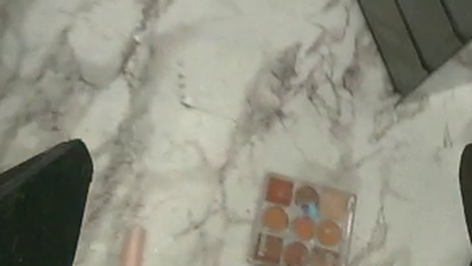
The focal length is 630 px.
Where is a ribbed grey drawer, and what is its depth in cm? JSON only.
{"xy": [384, 18], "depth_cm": 51.9}
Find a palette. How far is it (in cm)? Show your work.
Position in the image: (305, 216)
Opposite edges: (256, 217), (349, 236)
Span in the image = √((349 − 256)² + (236 − 217)²) = 95 px
Physical span ≈ 7.0 cm
Distance = focal length × physical span ÷ span in the image = 630 × 7.0 ÷ 95 = 46.4 cm
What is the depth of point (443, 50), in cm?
45.6
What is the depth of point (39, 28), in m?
0.465
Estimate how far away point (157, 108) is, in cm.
46.6
